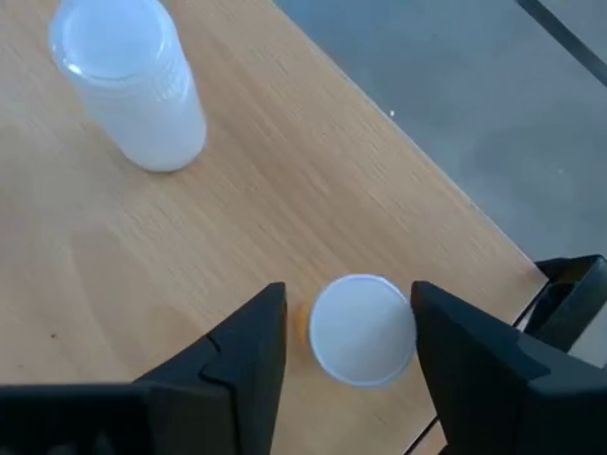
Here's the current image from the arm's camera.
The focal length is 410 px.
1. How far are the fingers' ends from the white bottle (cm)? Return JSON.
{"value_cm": 8.8}
